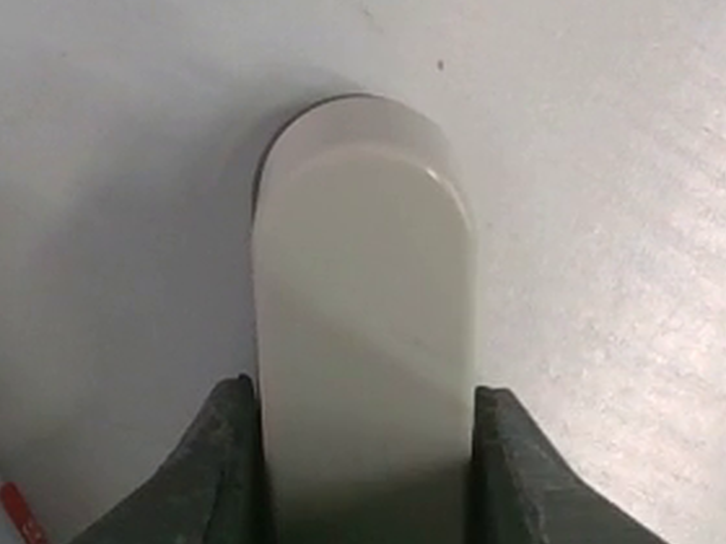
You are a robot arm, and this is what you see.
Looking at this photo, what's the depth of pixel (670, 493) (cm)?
about 16.0 centimeters
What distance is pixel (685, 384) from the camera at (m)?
about 0.159 meters
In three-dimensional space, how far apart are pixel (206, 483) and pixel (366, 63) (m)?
about 0.069 meters
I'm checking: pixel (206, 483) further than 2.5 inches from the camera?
yes
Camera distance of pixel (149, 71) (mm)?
about 151 millimeters
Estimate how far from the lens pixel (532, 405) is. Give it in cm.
about 15.8 centimeters
